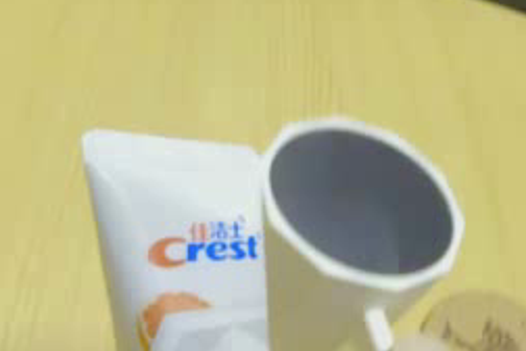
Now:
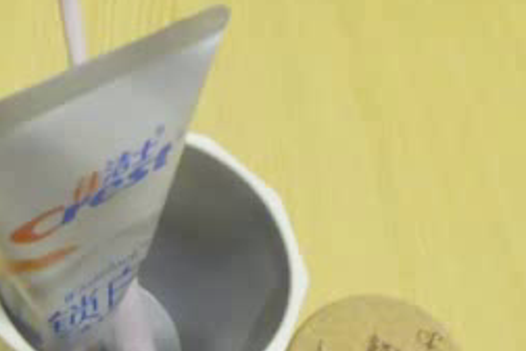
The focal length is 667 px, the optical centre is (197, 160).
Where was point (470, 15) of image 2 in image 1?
out of view
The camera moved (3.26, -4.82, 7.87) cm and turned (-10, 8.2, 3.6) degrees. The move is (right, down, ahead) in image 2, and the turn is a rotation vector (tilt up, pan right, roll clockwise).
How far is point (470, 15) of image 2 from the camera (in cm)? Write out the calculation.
Same point in image 1: out of view, so can't triangulate
Depth by eye ~ 44.1 cm
